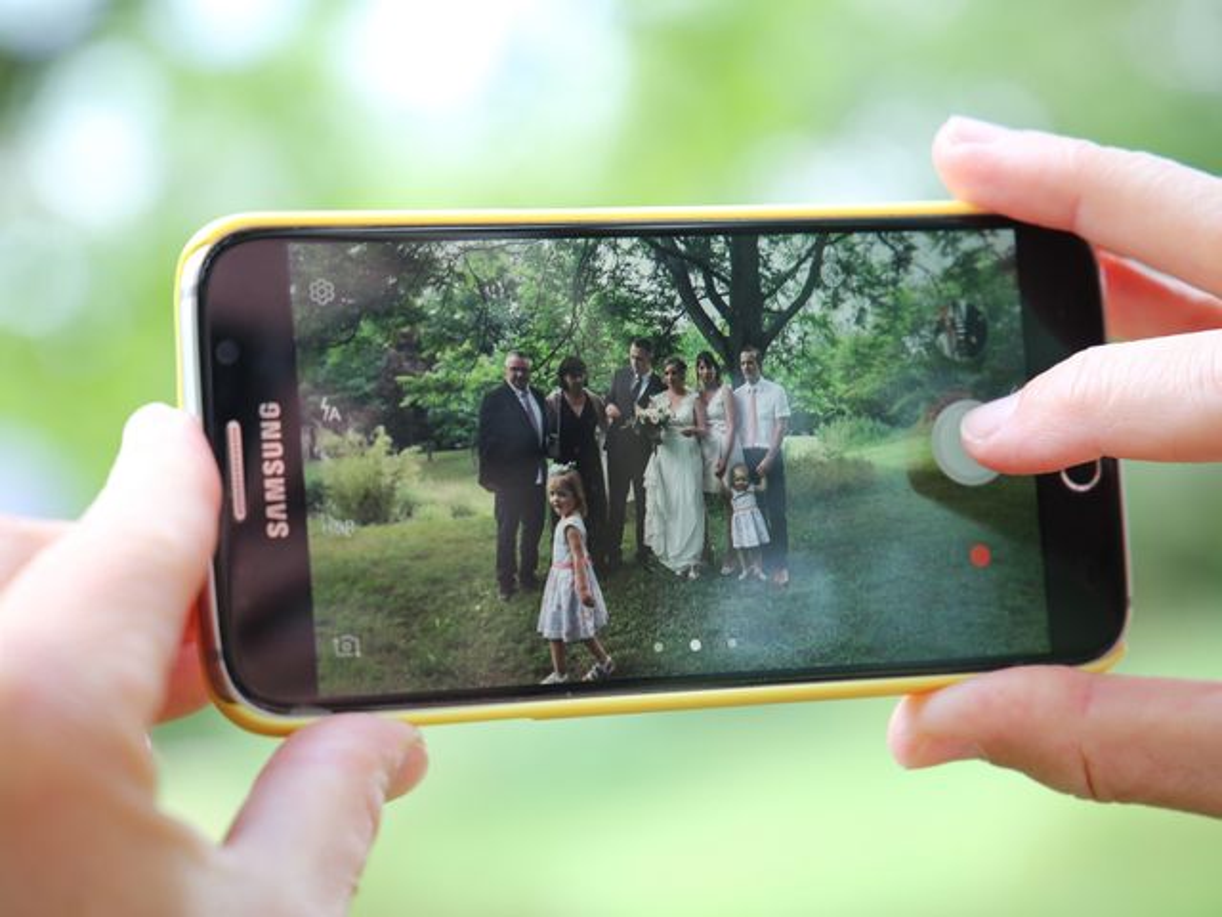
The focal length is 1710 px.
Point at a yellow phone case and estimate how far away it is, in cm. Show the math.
Position in the image: (533, 705)
Opposite edges: (182, 339), (1114, 660)
Size in the image = √((1114 − 182)² + (660 − 339)²) = 986 px
Real size ≈ 14.9 cm
Distance from the camera = focal length × real size / size in the image = 1710 × 14.9 / 986 = 25.8 cm
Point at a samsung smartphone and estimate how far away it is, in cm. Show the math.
Position in the image: (432, 511)
Opposite edges: (218, 457), (1112, 465)
Size in the image = √((1112 − 218)² + (465 − 457)²) = 894 px
Real size ≈ 14.0 cm
Distance from the camera = focal length × real size / size in the image = 1710 × 14.0 / 894 = 26.8 cm
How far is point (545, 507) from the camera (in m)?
0.266
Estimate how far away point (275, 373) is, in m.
0.262
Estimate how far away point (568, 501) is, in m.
0.267
